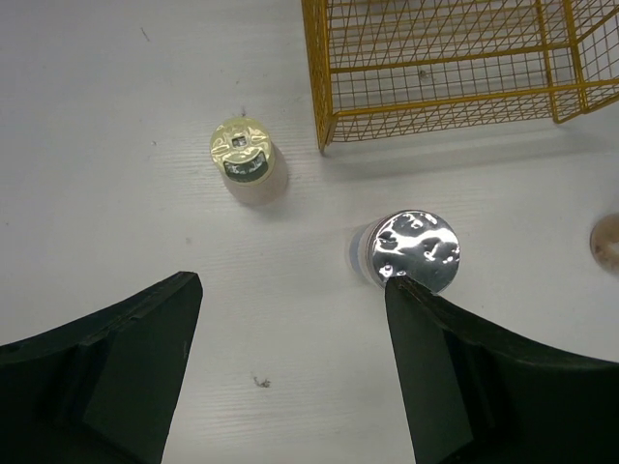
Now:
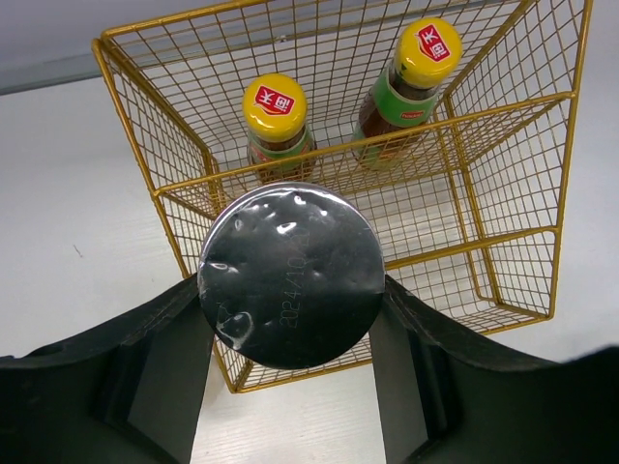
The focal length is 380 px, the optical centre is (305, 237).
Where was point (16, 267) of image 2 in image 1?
[80, 46]
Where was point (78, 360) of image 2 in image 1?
on the gripper
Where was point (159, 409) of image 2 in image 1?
on the gripper
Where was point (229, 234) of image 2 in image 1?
moved
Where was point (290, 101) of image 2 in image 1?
out of view
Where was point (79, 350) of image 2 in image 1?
on the gripper
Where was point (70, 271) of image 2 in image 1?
[136, 55]
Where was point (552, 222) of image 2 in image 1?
out of view
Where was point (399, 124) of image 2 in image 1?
out of view
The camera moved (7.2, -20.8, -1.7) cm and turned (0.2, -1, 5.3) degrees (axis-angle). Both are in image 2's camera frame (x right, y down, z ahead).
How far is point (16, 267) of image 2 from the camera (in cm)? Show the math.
Match in image 1: (80, 46)
Lens distortion: small
Without the rotation = (80, 46) rotated by (-0.2, 1, -5.3) degrees = (73, 71)
Disparity in y = 71 - 267 = -196 px
Pixels from centre = 71 - 237 = -166 px
Depth = (focal length * move down - pixels from centre * move ahead) / disparity = (380 * (-20.8) - (-166) * (-1.7)) / (-196) = (-7904 - 282.2) / (-196) = -8186.2 / (-196) = 41.8 cm
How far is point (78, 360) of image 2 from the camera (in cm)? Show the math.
Match in image 1: it moves with the camera, so can't triangulate
Depth ≈ 6.0 cm
